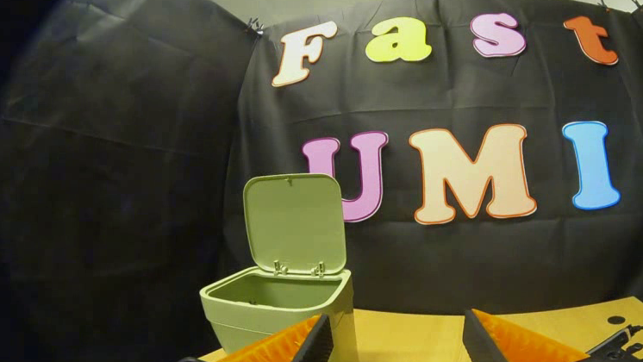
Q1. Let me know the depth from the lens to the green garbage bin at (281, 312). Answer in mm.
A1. 271

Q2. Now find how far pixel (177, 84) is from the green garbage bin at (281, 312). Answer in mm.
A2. 825

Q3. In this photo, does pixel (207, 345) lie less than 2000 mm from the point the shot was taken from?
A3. yes

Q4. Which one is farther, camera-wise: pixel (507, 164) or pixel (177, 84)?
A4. pixel (177, 84)

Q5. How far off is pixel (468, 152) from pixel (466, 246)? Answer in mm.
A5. 296

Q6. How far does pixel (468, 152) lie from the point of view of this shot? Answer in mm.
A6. 651

